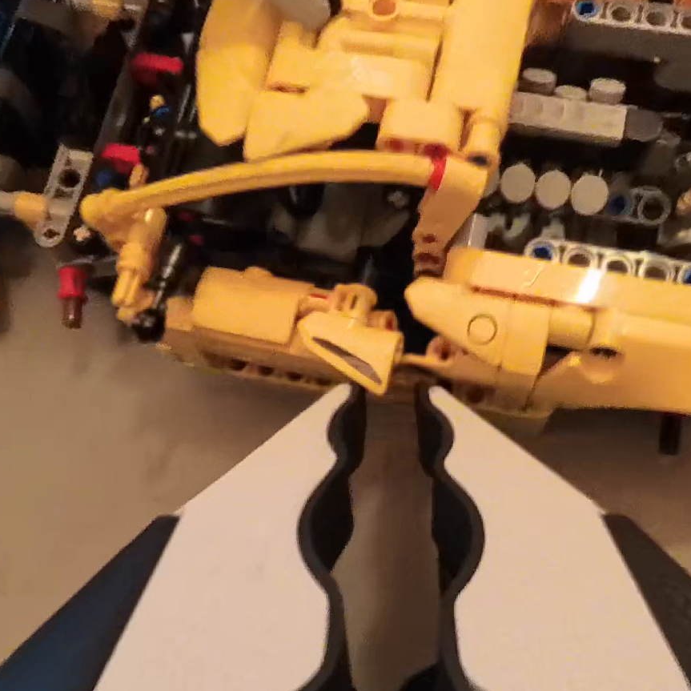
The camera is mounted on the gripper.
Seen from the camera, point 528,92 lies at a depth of 6.4 in.
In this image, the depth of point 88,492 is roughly 7.0 in.
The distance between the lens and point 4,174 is 7.4 in.
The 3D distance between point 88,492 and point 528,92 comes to 6.0 in.
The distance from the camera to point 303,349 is 5.7 in.
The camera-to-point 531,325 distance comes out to 5.1 in.
